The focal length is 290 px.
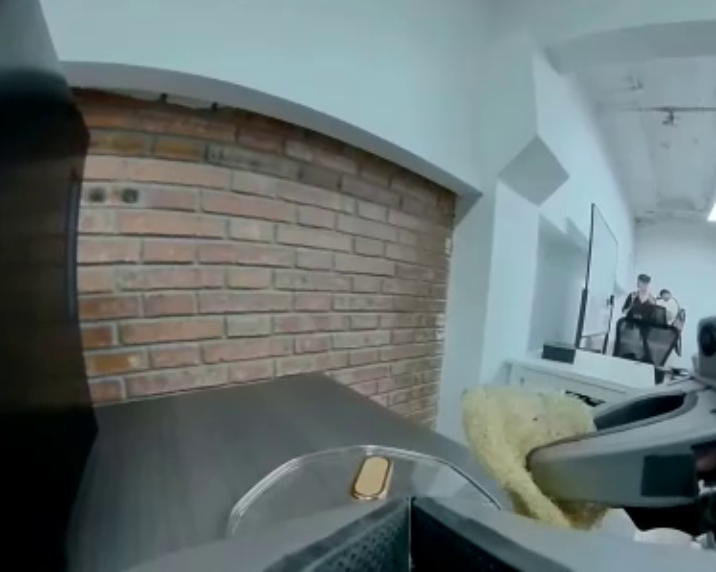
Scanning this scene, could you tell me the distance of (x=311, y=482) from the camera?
0.323m

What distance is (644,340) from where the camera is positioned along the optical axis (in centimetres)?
167.1

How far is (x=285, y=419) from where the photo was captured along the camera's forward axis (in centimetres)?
51.9

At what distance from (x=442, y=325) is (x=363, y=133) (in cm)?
78.1

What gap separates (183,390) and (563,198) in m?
2.171

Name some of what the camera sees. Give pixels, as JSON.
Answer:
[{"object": "lid", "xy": [350, 490]}]

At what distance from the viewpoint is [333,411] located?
56.1 centimetres

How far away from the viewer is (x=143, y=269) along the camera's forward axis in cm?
59.8

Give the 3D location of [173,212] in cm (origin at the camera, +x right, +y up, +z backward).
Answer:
(-41.7, 18.0, -63.5)

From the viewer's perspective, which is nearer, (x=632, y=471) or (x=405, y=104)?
(x=632, y=471)

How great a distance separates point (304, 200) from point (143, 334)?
0.523 meters

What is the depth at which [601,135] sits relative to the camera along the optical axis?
235.2 centimetres

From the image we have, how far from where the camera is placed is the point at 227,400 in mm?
604

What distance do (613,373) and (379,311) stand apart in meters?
1.025

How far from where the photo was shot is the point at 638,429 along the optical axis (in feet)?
0.251

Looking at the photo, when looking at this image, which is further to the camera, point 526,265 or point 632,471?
point 526,265

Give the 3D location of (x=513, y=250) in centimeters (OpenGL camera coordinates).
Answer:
(64.8, 17.3, -113.8)

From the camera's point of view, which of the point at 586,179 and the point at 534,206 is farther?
the point at 586,179
